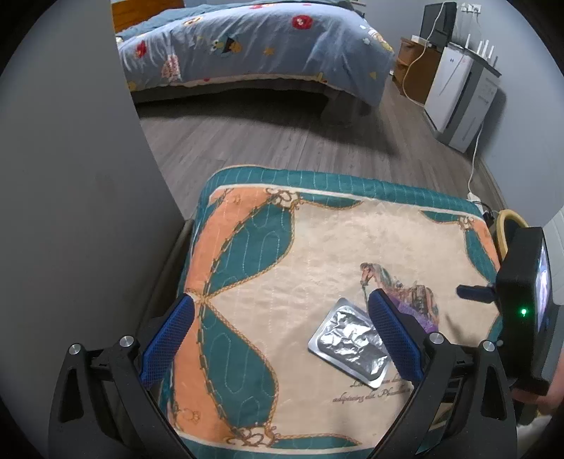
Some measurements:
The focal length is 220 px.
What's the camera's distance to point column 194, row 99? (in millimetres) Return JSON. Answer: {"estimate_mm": 965}
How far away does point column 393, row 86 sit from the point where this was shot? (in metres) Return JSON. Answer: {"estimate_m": 1.379}
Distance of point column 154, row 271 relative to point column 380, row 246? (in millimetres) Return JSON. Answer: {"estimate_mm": 396}
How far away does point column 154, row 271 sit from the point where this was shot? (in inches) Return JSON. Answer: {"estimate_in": 14.4}
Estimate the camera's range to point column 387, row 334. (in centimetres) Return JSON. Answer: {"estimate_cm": 8.4}
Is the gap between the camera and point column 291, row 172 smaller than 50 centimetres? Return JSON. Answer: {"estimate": true}
